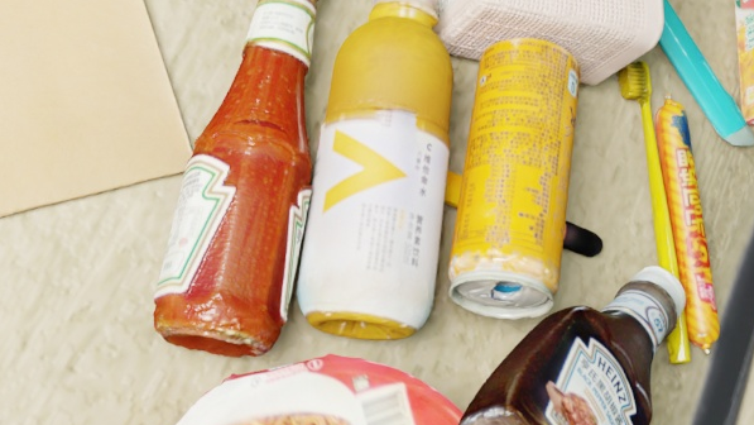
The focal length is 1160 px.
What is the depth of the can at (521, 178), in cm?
62.3
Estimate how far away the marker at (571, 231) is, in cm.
66.1
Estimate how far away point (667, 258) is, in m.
0.702
